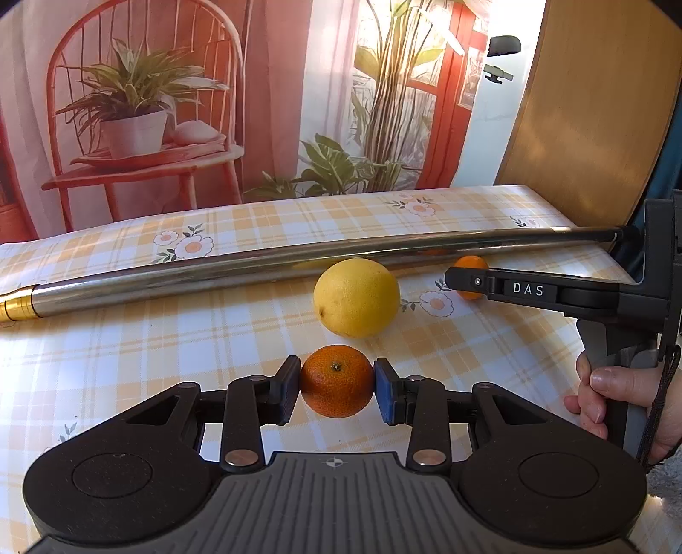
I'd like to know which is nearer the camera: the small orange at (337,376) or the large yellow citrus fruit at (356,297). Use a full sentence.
In this photo, of the small orange at (337,376) and the large yellow citrus fruit at (356,297), the one closer to the camera is the small orange.
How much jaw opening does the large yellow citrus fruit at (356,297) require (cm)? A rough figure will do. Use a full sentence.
The physical width of the large yellow citrus fruit at (356,297) comes out to 6 centimeters.
